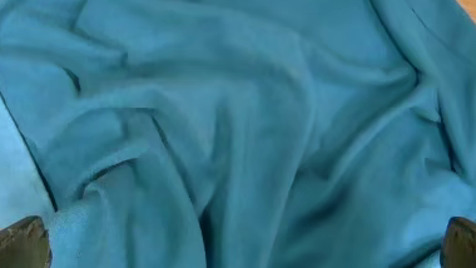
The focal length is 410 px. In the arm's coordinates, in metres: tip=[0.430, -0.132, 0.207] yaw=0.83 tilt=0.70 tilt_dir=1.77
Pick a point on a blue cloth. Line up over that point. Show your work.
Blue cloth: at (241, 104)
Where the gripper would land: (115, 168)
Offset right in the image ≈ 0.088 m
Offset up in the image ≈ 0.045 m
Image right, in the arm's axes = (cos(yaw), sin(yaw)) = (cos(0.83), sin(0.83)) = (0.675, 0.738)
Image up, in the arm's axes = (-sin(yaw), cos(yaw)) = (-0.738, 0.675)
Move = offset right · image right + offset up · image up = 0.088 · (0.675, 0.738) + 0.045 · (-0.738, 0.675) = (0.026, 0.095) m
Target = tip + move = (0.430, -0.132) + (0.026, 0.095) = (0.456, -0.037) m
Distance to move = √(0.026² + 0.095²) = 0.098 m
Lined up before moving (within 0.02 m)? 0.098 ≥ 0.02, so no
